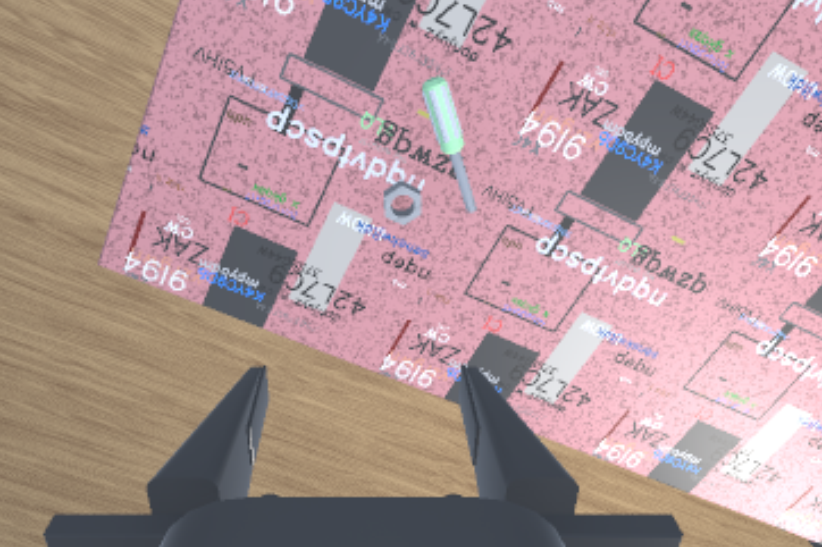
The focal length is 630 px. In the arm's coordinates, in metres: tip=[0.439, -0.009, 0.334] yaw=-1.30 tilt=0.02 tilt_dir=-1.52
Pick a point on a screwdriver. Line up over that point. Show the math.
Screwdriver: pixel (448, 132)
Where the gripper would land: (355, 134)
Gap right in the picture ≈ 0.062 m
Gap up in the picture ≈ 0.005 m
Picture right, in the arm's axes = (cos(yaw), sin(yaw)) = (cos(-1.30), sin(-1.30)) = (0.267, -0.964)
Picture up, in the arm's axes = (-sin(yaw), cos(yaw)) = (0.964, 0.267)
Move = gap right · picture right + gap up · picture up = 0.062 · (0.267, -0.964) + 0.005 · (0.964, 0.267) = (0.021, -0.058) m
Target = tip + move = (0.439, -0.009) + (0.021, -0.058) = (0.460, -0.067) m
Distance to move = √(0.021² + (-0.058)²) = 0.062 m
Lined up to begin with (within 0.02 m)? 0.062 ≥ 0.02, so no
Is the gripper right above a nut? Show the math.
Nut: pixel (405, 214)
Where the gripper would land: (355, 134)
Gap right in the picture ≈ 0.035 m
Gap up in the picture ≈ -0.056 m
Picture right, in the arm's axes = (cos(yaw), sin(yaw)) = (cos(-1.30), sin(-1.30)) = (0.267, -0.964)
Picture up, in the arm's axes = (-sin(yaw), cos(yaw)) = (0.964, 0.267)
Move = gap right · picture right + gap up · picture up = 0.035 · (0.267, -0.964) + (-0.056) · (0.964, 0.267) = (-0.045, -0.049) m
Target = tip + move = (0.439, -0.009) + (-0.045, -0.049) = (0.394, -0.058) m
Distance to move = √((-0.045)² + (-0.049)²) = 0.067 m
Lined up (within 0.02 m)? 0.067 ≥ 0.02, so no
